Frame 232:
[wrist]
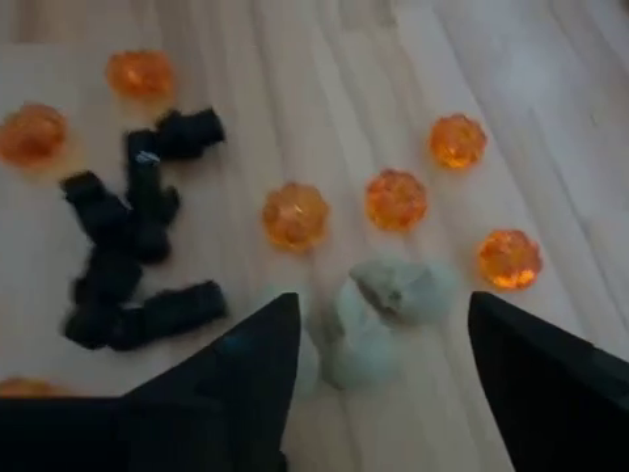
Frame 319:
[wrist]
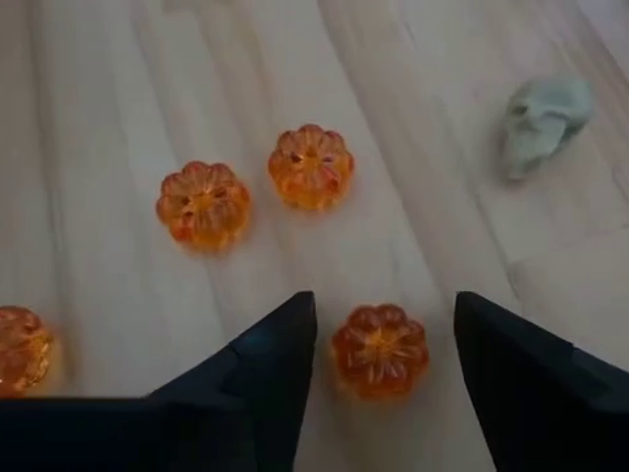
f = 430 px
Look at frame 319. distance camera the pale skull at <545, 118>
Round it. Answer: ~11 cm
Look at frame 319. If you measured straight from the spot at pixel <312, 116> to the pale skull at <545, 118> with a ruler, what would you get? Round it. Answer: ~7 cm
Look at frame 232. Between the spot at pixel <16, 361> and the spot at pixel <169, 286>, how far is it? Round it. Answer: ~5 cm
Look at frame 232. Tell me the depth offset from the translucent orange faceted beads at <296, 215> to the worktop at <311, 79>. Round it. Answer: ~4 cm
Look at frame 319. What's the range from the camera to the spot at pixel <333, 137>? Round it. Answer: ~12 cm
